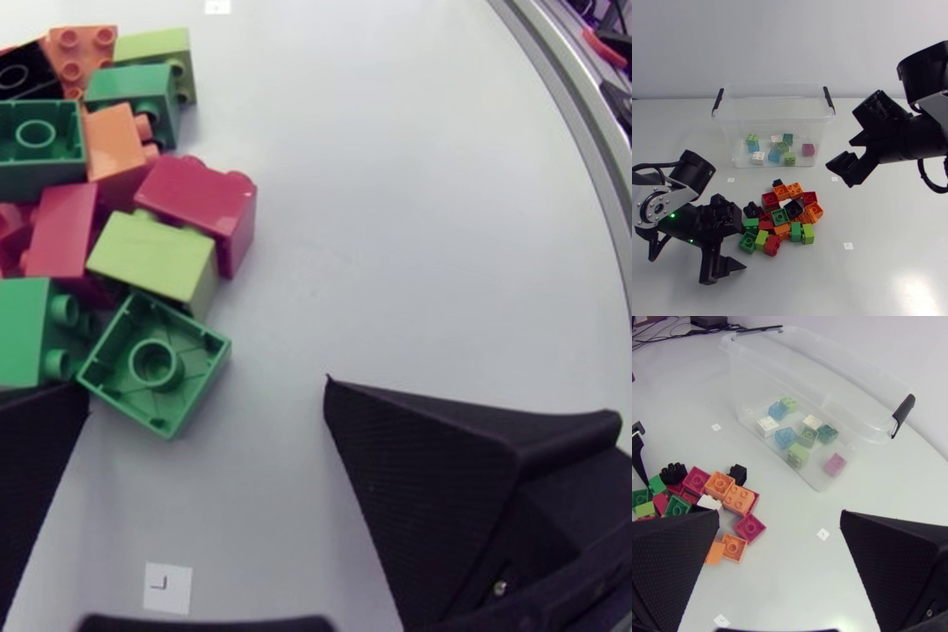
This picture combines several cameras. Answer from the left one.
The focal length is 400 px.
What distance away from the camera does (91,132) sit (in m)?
0.104

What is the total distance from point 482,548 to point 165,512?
0.094m

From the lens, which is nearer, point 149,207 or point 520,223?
point 149,207

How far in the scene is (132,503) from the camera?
0.105m

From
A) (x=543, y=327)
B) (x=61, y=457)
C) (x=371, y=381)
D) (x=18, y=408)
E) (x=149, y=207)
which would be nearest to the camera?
(x=18, y=408)

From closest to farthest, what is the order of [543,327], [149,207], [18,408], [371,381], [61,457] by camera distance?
1. [18,408]
2. [61,457]
3. [149,207]
4. [371,381]
5. [543,327]

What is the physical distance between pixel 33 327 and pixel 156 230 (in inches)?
1.68

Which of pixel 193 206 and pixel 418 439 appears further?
pixel 193 206

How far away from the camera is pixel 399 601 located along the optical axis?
0.070 metres

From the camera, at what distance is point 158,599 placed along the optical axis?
9.8cm

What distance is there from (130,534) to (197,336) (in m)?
0.069

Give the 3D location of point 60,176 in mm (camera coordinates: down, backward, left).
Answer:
(-42, -95, 74)

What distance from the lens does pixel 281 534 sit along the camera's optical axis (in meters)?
0.112

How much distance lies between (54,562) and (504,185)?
238 mm

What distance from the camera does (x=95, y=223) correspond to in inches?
3.98

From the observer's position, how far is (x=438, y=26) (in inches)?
8.22

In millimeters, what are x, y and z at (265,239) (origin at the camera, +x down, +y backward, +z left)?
(-27, -139, 17)

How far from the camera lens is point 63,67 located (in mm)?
110

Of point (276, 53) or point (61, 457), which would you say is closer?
point (61, 457)

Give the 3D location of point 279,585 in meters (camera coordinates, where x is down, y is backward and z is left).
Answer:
(0.086, -0.107, 0.005)

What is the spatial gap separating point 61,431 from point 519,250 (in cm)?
18.0

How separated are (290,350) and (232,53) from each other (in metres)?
0.151

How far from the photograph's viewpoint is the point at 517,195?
170 millimetres
